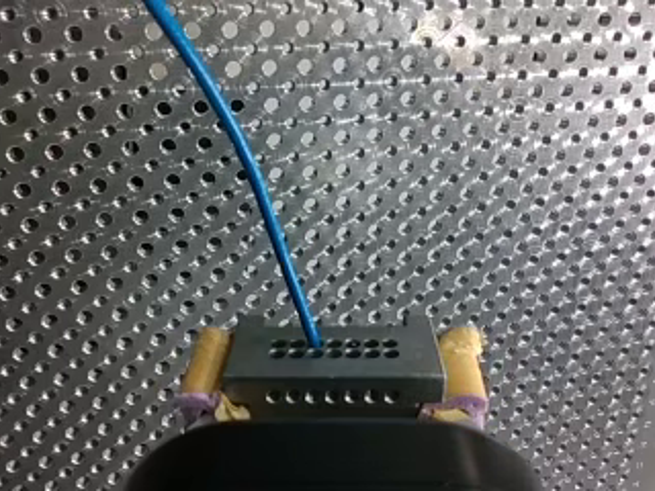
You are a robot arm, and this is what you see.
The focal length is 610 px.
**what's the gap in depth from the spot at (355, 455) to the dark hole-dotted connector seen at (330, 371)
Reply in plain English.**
The depth gap between the spot at (355, 455) and the farther dark hole-dotted connector seen at (330, 371) is 37 millimetres.

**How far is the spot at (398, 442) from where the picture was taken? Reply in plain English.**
The camera's distance to the spot at (398, 442) comes out to 79 millimetres.

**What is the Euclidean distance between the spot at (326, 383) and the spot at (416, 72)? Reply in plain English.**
The spot at (326, 383) and the spot at (416, 72) are 282 millimetres apart.

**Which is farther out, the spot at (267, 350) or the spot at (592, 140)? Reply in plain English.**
Out of the spot at (267, 350) and the spot at (592, 140), the one further from the camera is the spot at (592, 140).

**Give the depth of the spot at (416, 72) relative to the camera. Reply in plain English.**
The image puts the spot at (416, 72) at a depth of 360 millimetres.

